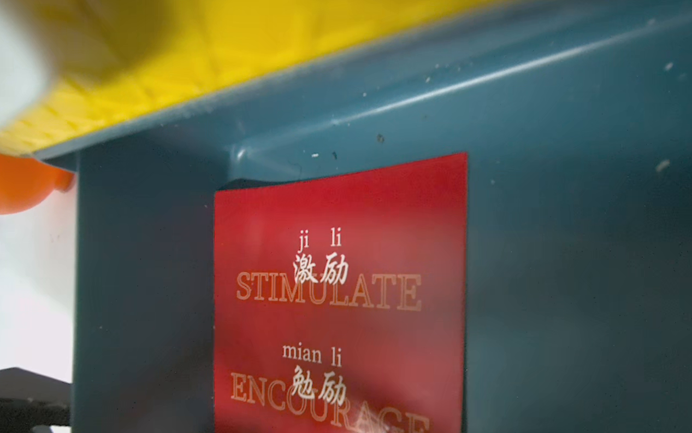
Need depth of the point at <207, 284> from the camera.
Around 132 millimetres.
If I'm looking through this camera, how far away is the point at <488, 352>?
Depth: 95 millimetres.
Which sits in front relative to the camera, the point at <48, 286> or the point at <501, 373>?
The point at <501, 373>, by the look of it.
So how far is the point at <207, 284> from the point at <501, 373>?
I'd say 99 millimetres.
How far off is the point at <472, 396> from whoever took this picture?
Roughly 95 millimetres.
the depth at the point at <459, 189>?
The camera is 103 millimetres from the point at <459, 189>.
